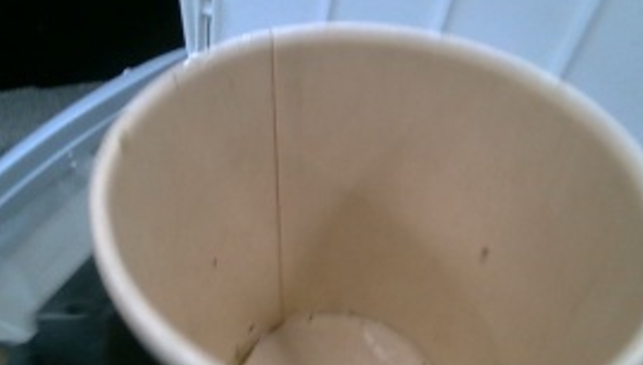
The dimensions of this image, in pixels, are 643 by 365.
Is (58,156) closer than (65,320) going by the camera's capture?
No

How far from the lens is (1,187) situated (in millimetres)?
134

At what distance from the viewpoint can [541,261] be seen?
9.2 centimetres

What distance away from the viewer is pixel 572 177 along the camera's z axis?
0.279 ft

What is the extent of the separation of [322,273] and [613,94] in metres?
0.09

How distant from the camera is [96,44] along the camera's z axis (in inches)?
53.41

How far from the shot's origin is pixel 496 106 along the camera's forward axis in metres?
0.09

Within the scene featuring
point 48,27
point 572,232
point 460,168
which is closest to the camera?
point 572,232

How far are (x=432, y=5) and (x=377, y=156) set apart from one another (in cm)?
5.1

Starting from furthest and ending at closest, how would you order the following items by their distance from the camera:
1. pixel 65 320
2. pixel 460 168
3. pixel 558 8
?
pixel 558 8, pixel 460 168, pixel 65 320

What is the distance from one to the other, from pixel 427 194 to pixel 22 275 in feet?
0.39

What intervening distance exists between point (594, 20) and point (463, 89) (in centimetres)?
5.4

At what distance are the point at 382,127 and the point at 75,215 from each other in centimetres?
10.9

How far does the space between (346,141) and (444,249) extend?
1.39 inches

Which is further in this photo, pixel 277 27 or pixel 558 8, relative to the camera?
pixel 277 27

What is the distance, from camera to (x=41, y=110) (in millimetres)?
1420

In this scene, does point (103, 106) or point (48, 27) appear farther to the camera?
point (48, 27)

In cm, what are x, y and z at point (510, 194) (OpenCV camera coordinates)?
(3.5, 0.2, 9.7)

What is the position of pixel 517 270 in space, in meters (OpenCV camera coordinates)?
(0.037, 0.017, 0.098)

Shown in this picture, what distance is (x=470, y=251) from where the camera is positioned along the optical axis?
4.51 inches

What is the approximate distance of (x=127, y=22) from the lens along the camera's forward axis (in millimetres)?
1337

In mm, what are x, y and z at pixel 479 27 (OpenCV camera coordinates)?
(42, -41, 139)

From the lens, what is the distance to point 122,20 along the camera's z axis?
133.0 centimetres
